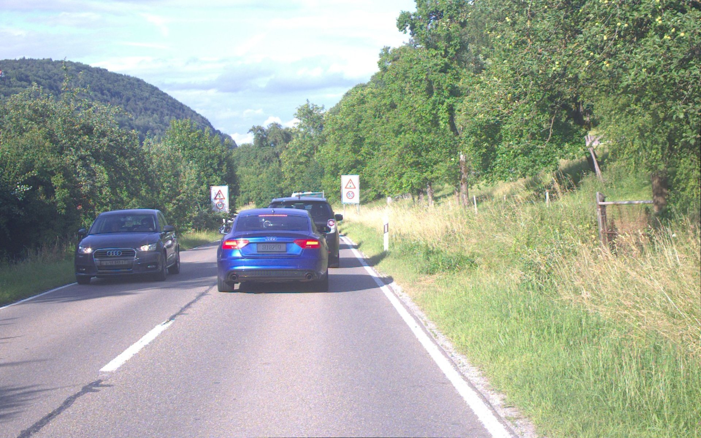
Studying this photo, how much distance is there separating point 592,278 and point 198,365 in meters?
5.77

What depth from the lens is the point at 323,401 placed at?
31.0 ft

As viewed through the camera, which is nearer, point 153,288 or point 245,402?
point 245,402

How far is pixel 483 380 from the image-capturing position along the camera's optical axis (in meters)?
10.8

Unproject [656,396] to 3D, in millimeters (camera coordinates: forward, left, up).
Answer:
(8313, -2051, -1201)

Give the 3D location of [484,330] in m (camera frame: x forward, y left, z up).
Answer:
(13.23, -1.44, -1.22)

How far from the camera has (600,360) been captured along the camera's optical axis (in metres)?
9.87

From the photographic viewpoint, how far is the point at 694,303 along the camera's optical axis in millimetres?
12016

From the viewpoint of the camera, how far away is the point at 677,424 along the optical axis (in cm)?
785

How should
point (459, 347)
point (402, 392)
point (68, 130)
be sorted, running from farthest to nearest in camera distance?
point (68, 130)
point (459, 347)
point (402, 392)

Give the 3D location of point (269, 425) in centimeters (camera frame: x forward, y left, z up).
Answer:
(849, 54, -142)

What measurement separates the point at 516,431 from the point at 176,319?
825cm

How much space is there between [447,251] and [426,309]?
9533mm

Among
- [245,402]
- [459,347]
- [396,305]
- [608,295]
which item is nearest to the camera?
[245,402]

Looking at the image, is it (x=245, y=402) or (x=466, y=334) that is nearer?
(x=245, y=402)

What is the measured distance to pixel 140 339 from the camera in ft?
44.9

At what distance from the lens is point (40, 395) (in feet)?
32.1

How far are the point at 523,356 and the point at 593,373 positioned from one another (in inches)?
71.3

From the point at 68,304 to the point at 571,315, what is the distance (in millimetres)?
8808

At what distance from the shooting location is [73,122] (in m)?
44.4

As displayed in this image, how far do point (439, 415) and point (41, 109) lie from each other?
3815cm

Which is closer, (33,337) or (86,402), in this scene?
(86,402)

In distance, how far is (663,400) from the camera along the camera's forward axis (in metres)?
8.27
